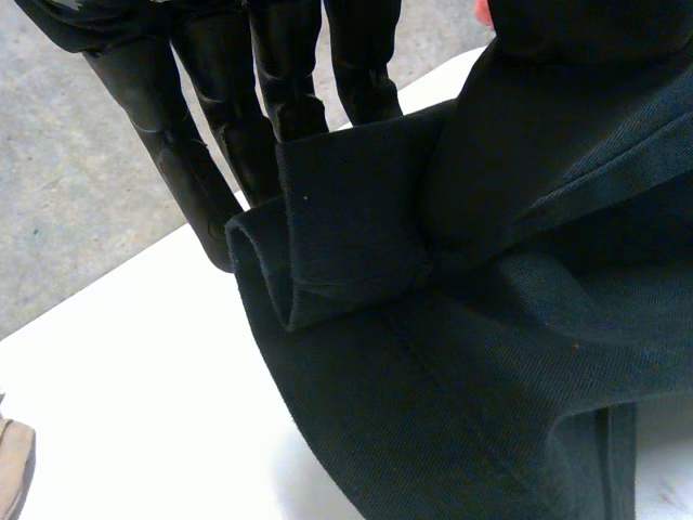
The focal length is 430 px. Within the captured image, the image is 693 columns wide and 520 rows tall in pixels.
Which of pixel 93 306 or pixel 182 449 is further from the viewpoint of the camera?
pixel 93 306

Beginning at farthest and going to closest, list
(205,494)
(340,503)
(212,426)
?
1. (212,426)
2. (205,494)
3. (340,503)

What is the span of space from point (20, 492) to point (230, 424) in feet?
0.49

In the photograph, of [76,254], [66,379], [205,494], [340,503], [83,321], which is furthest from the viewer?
[76,254]

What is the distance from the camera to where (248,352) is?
0.32m

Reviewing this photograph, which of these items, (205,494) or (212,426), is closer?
(205,494)

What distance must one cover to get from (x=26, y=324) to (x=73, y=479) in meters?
0.42

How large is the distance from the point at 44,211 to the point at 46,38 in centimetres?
22.0

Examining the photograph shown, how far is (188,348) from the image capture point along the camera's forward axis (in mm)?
354

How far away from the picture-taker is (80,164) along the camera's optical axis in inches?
22.99

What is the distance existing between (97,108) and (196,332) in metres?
0.41

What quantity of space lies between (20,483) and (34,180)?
0.43m

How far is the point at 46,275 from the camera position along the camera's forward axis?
0.59 meters

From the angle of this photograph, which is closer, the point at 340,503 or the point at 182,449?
the point at 340,503

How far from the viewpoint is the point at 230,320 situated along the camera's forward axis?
36.3 cm

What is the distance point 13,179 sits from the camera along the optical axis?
0.55 m

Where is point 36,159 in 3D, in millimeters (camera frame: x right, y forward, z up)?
(-411, 556, 137)

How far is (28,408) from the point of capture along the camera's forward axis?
37.6 centimetres

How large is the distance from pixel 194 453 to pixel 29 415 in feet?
0.70

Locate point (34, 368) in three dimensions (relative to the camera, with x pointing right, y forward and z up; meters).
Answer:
(-0.333, 0.447, -0.112)

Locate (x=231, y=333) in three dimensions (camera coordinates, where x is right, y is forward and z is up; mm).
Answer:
(-95, 347, -57)

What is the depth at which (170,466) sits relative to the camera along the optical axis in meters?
0.25

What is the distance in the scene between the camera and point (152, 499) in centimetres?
23.9
